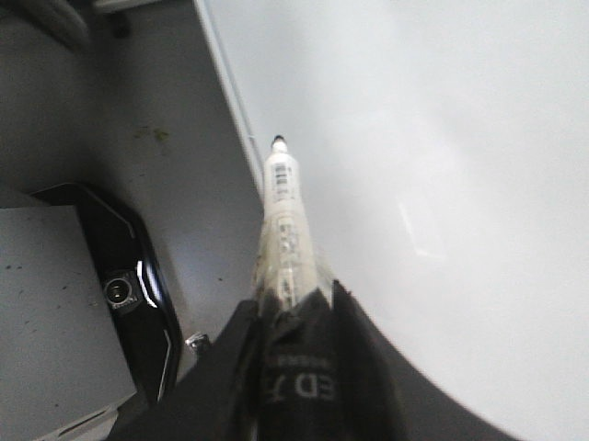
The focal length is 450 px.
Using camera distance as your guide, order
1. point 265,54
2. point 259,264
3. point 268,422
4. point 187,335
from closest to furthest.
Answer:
point 268,422
point 259,264
point 265,54
point 187,335

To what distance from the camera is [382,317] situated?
376mm

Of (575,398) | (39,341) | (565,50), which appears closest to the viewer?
(565,50)

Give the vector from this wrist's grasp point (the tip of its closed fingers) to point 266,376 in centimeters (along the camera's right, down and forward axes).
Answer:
(-0.7, -0.3, -3.7)

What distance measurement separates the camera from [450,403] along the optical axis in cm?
7.1

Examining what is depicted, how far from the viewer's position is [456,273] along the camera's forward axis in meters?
0.32

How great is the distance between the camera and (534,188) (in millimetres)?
273

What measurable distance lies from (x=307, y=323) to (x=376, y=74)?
277mm

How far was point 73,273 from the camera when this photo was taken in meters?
0.78

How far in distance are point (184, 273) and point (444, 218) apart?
2.799ft

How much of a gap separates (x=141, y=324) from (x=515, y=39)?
33.51 inches

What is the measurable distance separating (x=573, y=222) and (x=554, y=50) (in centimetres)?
9.8

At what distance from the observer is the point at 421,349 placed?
354 mm

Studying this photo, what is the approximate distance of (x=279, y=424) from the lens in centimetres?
6.3

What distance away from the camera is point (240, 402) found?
0.07 metres

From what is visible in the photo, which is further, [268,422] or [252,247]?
[252,247]

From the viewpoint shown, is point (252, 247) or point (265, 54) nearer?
point (265, 54)

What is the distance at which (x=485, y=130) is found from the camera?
0.29 m

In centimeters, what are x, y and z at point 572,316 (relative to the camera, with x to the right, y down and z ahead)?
(16.6, 6.3, 27.1)

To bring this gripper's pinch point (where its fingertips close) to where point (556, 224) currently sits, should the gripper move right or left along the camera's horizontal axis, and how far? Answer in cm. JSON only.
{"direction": "right", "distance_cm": 15.2}

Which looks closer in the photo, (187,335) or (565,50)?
(565,50)

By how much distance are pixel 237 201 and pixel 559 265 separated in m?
0.90

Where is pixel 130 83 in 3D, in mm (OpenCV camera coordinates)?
(-398, -313, 1125)

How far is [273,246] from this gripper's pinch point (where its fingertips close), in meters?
0.02

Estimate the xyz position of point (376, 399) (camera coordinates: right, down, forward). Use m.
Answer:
(0.013, 0.029, 0.070)

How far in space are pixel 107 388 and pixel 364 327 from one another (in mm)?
785

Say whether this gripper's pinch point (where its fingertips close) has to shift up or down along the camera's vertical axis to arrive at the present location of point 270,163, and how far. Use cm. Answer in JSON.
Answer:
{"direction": "up", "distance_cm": 4.7}
